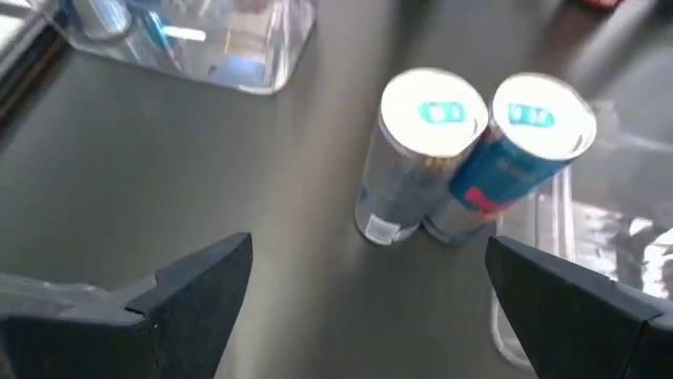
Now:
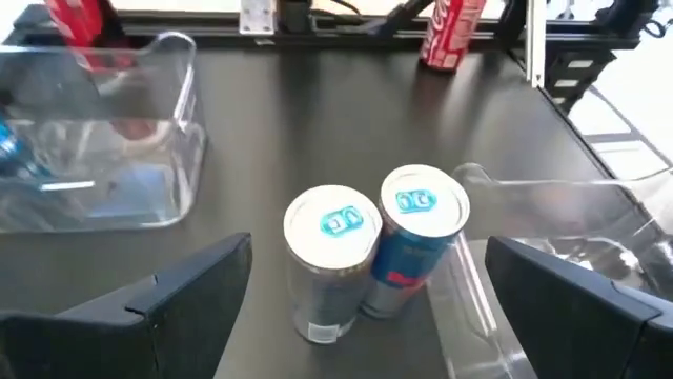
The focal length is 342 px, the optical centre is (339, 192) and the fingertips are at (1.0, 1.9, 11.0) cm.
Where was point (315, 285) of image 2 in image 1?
[396, 169]
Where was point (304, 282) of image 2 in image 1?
[384, 164]
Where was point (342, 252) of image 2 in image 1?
[435, 140]
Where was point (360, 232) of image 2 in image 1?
[459, 127]
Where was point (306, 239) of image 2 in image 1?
[401, 116]
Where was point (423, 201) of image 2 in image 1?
[539, 117]
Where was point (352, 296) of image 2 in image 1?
[427, 197]
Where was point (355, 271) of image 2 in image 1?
[443, 165]
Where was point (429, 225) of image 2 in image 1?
[538, 143]
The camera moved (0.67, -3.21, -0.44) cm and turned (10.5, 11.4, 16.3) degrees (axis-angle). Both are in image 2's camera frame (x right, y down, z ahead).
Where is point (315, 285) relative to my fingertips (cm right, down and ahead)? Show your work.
Same point in image 1: (396, 169)
Lens distortion: small
With the camera's turn undone = (396, 169) rotated by (-10.5, -11.4, -16.3) degrees = (328, 226)
Shift in y = 226 − 285 = -59 px
Pixels from centre = 226 − 192 = 34 px
Depth = (focal length × move down − pixels from centre × move ahead) / shift = (342 × (-3.21) − 34 × (-0.44)) / (-59) = (-1097.82 − (-14.96)) / (-59) = -1082.86 / (-59) = 18.4 cm
Right of the camera = (x − centre x) × depth / focal length = (315 − 339) × 18.4 / 342 = -1.3 cm
Down from the camera = (y − centre y) × depth / focal length = (285 − 192) × 18.4 / 342 = 5.0 cm
From the fingertips = (right, down, depth) − fingertips = (-1.3, 5.0, 18.4) − (1.0, 1.9, 11.0) = (-2.3, 3.1, 7.4) cm
Would the fingertips close on that exact spot? no
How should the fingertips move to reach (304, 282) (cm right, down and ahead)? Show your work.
Same point in image 1: (384, 164)
Lens distortion: small
With the camera's turn undone = (384, 164) rotated by (-10.5, -11.4, -16.3) degrees = (316, 224)
Shift in y = 224 − 282 = -58 px
Pixels from centre = 224 − 192 = 32 px
Depth = (focal length × move down − pixels from centre × move ahead) / shift = (342 × (-3.21) − 32 × (-0.44)) / (-58) = (-1097.82 − (-14.08)) / (-58) = -1083.74 / (-58) = 18.7 cm
Right of the camera = (x − centre x) × depth / focal length = (304 − 339) × 18.7 / 342 = -1.9 cm
Down from the camera = (y − centre y) × depth / focal length = (282 − 192) × 18.7 / 342 = 4.9 cm
From the fingertips = (right, down, depth) − fingertips = (-1.9, 4.9, 18.7) − (1.0, 1.9, 11.0) = (-2.9, 3.0, 7.7) cm
Would the fingertips close on that exact spot? no
